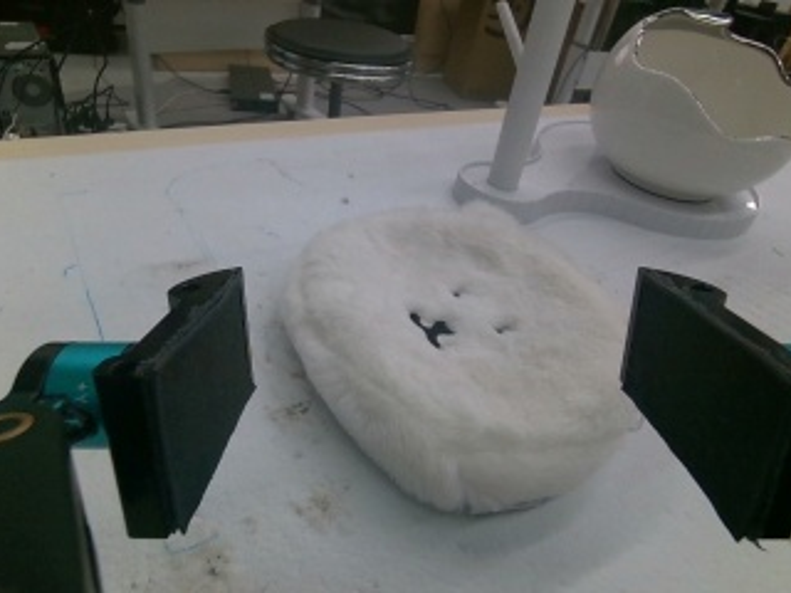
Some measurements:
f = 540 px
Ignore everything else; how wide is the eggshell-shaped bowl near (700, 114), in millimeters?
127 mm
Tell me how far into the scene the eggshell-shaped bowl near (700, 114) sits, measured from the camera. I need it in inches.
12.0 in
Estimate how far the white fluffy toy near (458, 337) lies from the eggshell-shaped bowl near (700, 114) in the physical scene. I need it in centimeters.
21.8 cm
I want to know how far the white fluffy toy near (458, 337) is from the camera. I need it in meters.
0.205 m
